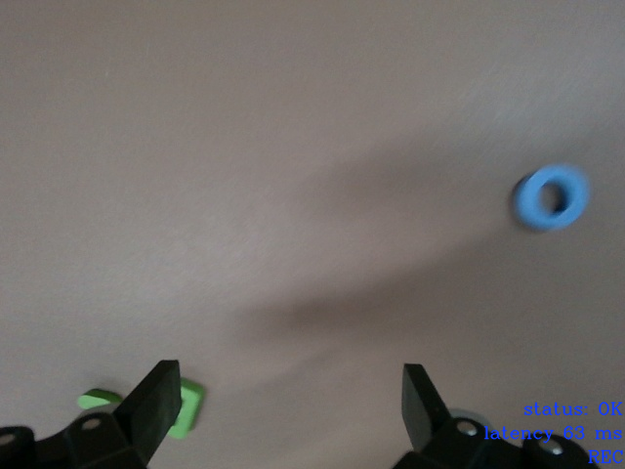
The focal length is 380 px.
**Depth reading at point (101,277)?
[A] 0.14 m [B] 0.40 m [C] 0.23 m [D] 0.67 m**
C

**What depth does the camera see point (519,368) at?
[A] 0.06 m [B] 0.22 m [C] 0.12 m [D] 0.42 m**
B

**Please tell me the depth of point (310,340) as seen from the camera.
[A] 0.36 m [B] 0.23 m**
B

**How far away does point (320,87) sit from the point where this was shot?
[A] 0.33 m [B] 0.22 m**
B

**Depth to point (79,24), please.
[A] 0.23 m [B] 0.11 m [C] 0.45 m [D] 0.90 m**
A

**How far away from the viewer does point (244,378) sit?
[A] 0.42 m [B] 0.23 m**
B

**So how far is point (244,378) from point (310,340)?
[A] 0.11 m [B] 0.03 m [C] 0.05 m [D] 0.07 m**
C

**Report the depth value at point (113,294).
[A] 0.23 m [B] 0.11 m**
A

